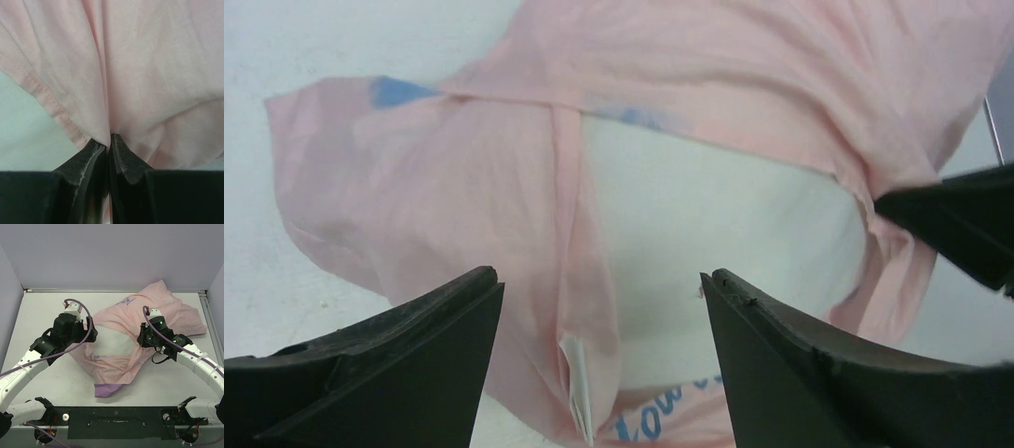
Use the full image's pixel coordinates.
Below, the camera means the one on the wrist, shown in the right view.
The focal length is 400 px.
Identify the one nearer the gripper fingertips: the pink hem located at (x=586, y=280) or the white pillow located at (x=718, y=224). the pink hem
